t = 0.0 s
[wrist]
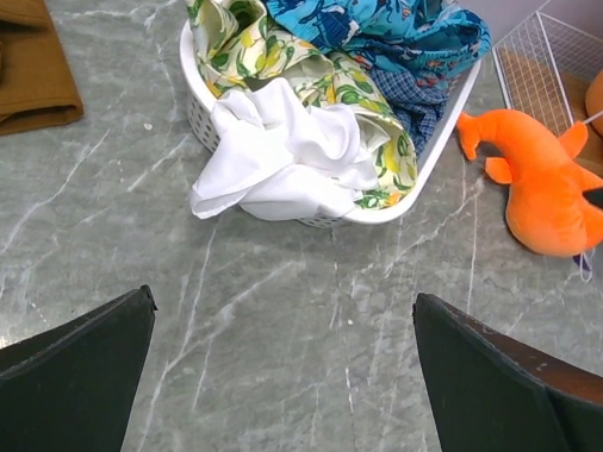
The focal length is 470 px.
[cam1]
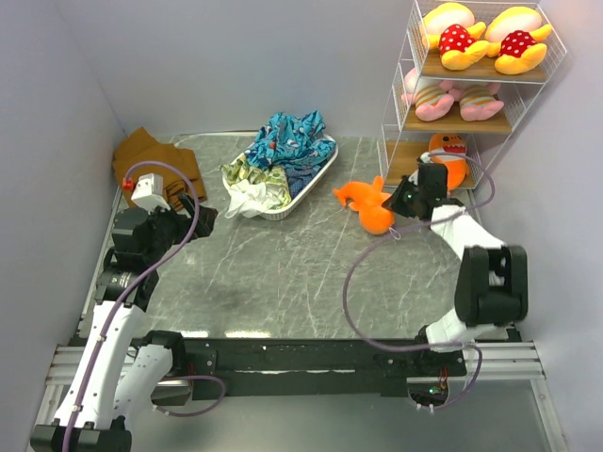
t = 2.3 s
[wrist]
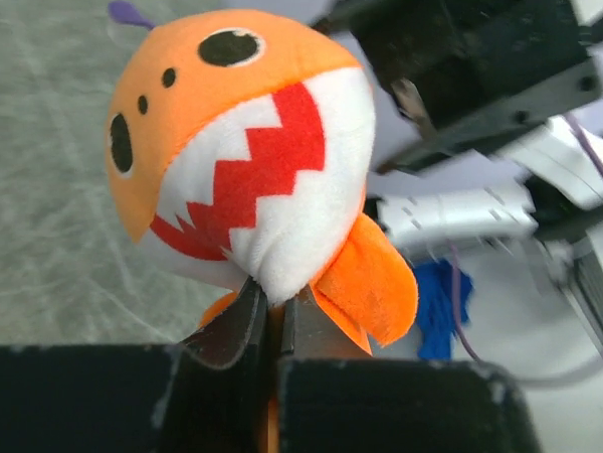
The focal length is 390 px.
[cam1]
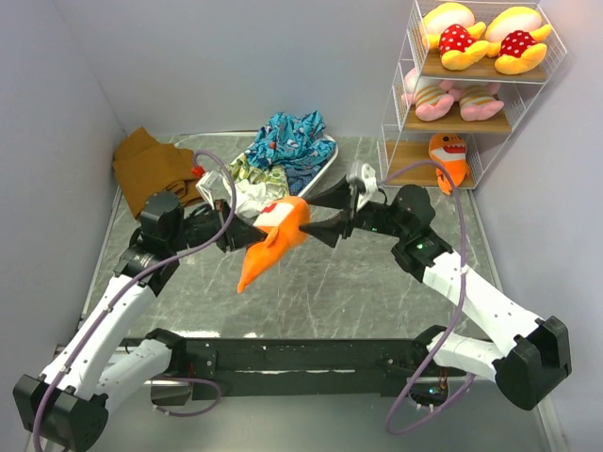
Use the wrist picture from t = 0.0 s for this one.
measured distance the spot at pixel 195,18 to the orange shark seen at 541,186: 43.2 centimeters.
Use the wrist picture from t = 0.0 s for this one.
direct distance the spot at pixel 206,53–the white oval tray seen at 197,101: 3.5 centimeters.
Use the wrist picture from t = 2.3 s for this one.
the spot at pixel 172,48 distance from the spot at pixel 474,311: 92.6 centimeters.
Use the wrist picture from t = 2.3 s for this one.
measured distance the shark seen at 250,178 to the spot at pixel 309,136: 2.2 centimeters.
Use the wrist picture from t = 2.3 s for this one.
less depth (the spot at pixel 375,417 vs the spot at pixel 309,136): The spot at pixel 375,417.
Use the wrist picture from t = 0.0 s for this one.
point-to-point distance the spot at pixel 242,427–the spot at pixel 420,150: 29.8 centimeters.
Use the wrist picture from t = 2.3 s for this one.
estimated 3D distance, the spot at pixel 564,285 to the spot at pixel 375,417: 77.6 centimeters.
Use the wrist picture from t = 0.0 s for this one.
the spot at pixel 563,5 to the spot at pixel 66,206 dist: 69.7 centimeters.
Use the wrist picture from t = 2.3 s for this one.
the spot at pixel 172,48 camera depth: 13.3 centimeters.
